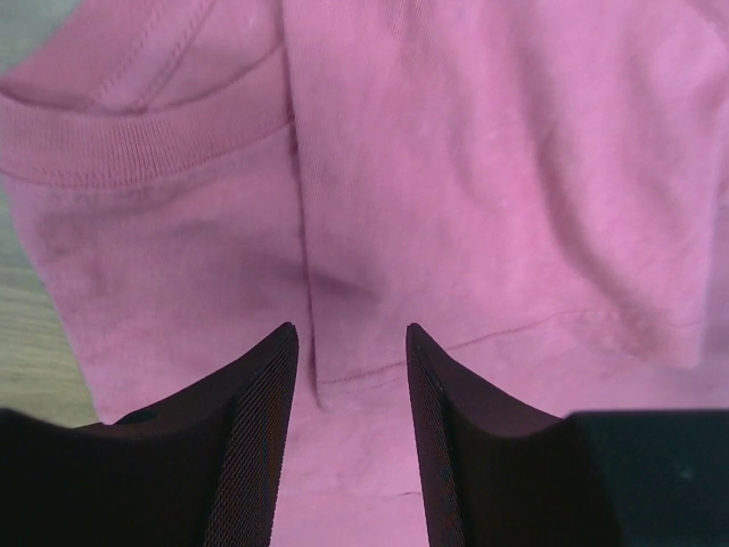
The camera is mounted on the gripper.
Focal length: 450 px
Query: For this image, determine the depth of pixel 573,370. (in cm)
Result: 21.5 centimetres
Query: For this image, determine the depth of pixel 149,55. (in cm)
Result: 11.9 centimetres
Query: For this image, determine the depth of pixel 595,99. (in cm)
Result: 15.5 centimetres
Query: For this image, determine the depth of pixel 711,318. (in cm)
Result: 22.3 centimetres
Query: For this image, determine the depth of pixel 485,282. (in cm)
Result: 18.0 centimetres
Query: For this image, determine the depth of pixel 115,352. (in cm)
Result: 15.6 centimetres
